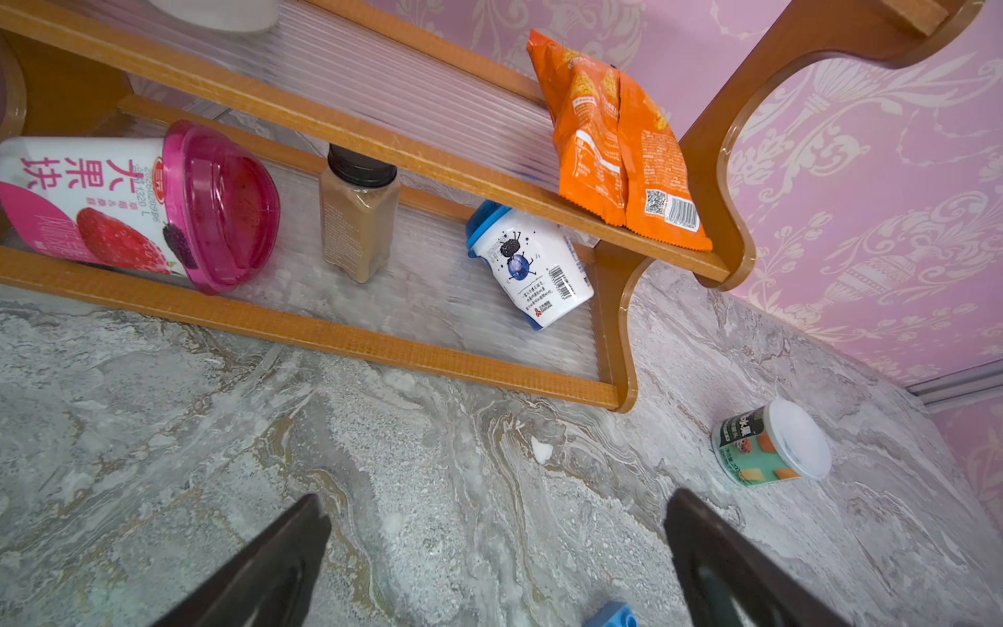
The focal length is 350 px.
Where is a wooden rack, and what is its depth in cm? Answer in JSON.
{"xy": [886, 27], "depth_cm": 18.2}
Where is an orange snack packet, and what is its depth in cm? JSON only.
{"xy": [580, 83], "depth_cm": 21.5}
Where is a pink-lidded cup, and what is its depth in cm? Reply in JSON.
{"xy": [168, 205], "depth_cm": 19.7}
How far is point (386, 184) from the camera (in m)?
0.236
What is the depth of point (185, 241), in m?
0.204
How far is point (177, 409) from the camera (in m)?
0.215
